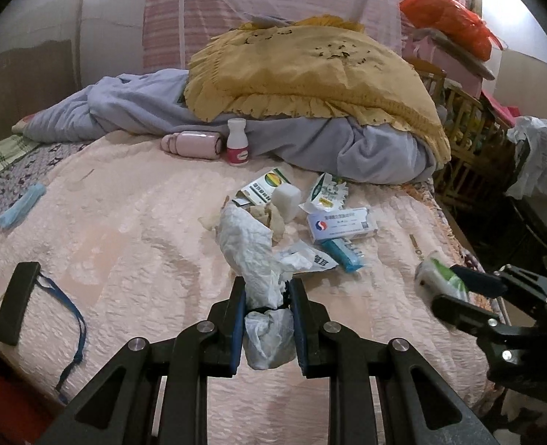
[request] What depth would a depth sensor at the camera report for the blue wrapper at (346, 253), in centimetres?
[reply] 30.7 cm
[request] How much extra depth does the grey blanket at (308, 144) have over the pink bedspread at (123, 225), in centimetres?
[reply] 14.1 cm
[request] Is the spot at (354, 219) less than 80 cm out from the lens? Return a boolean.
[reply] true
